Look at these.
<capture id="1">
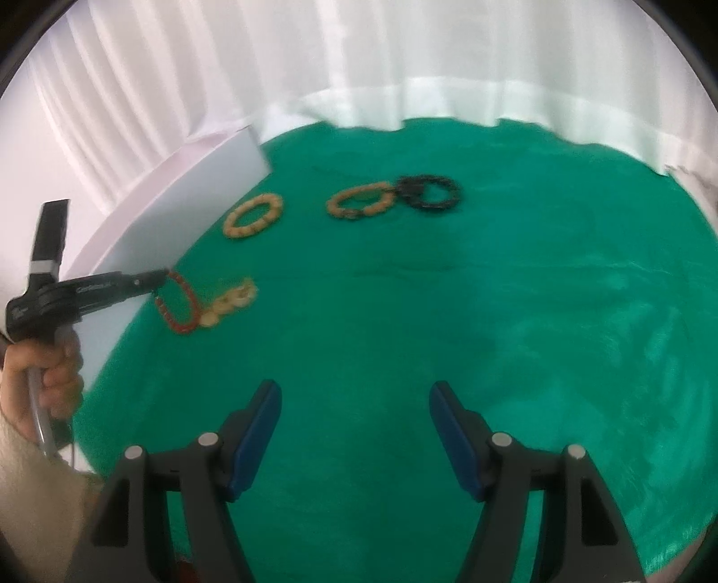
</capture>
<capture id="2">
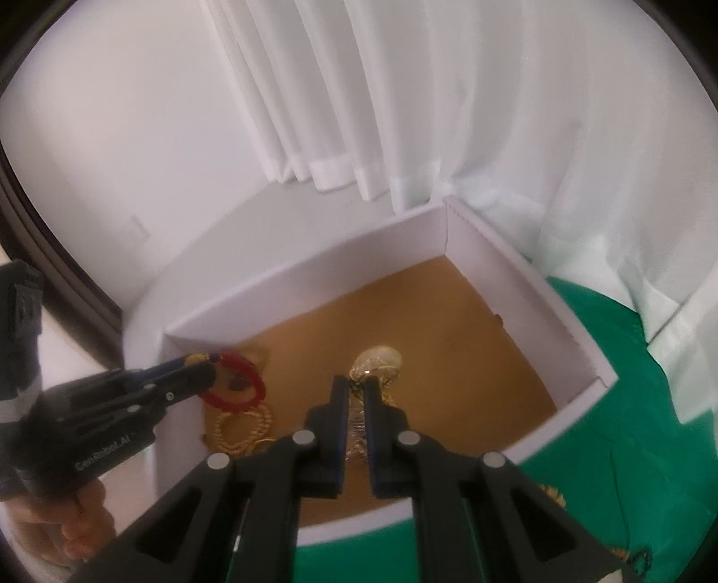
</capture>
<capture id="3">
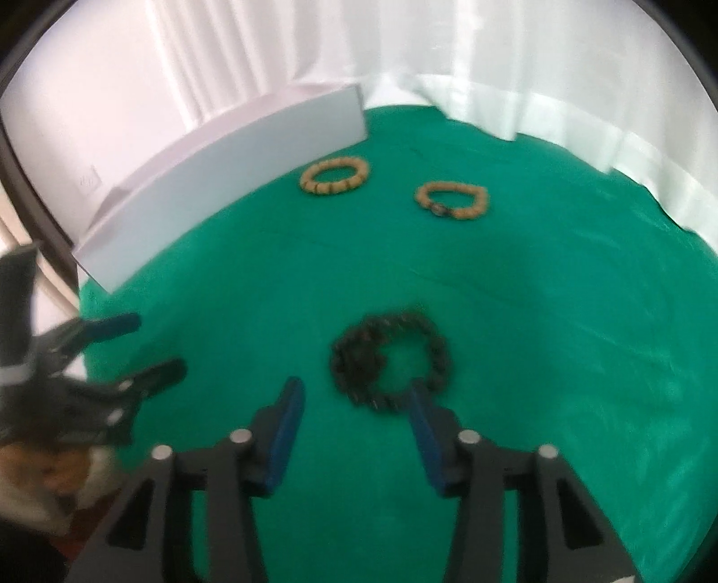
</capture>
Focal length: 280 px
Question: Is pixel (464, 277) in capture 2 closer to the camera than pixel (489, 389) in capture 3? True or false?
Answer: false

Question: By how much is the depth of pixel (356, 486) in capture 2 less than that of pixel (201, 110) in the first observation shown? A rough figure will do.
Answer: 225mm

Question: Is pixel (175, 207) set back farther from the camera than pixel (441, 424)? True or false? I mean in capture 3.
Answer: true

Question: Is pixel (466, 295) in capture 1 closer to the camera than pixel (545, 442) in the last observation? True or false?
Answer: false

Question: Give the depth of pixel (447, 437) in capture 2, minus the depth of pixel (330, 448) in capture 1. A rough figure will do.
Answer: 100mm

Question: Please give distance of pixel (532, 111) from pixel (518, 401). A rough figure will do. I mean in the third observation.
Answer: approximately 468mm

